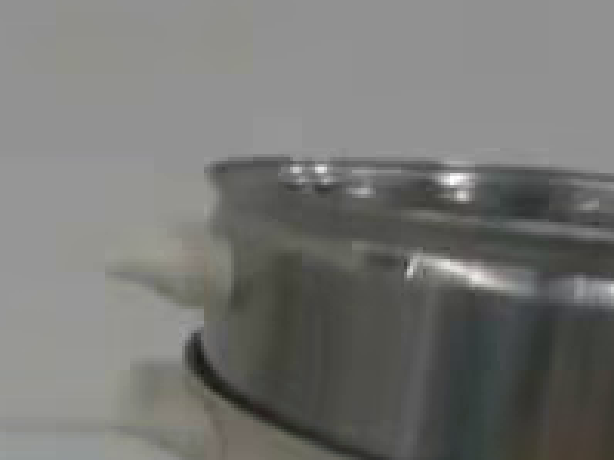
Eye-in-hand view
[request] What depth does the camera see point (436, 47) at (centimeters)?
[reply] About 73.3 centimeters.
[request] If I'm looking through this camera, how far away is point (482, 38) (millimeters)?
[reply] About 739 millimeters.
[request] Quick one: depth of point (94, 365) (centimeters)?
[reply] About 71.1 centimeters.
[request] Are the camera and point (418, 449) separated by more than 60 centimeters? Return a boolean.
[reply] False
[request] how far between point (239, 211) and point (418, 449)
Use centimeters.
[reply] About 10.0 centimeters.
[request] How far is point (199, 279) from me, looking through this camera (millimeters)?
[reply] About 331 millimeters.
